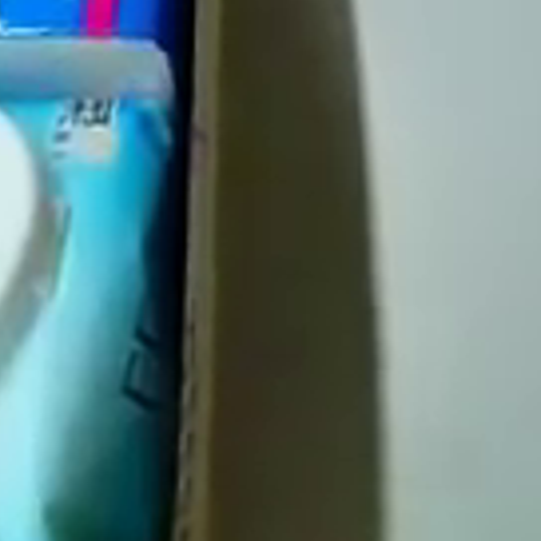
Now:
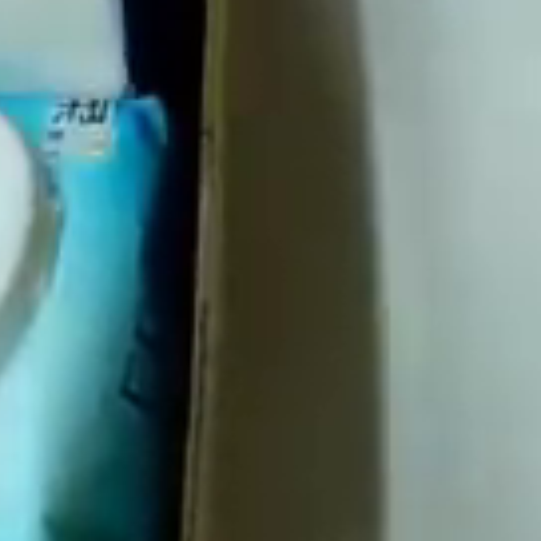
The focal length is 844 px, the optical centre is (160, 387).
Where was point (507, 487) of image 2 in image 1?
out of view
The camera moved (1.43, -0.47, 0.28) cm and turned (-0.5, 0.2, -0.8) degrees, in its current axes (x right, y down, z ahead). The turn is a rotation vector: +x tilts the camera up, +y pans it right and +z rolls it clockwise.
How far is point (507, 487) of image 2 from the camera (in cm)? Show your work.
In image 1: out of view, so can't triangulate
Depth ≈ 15.7 cm
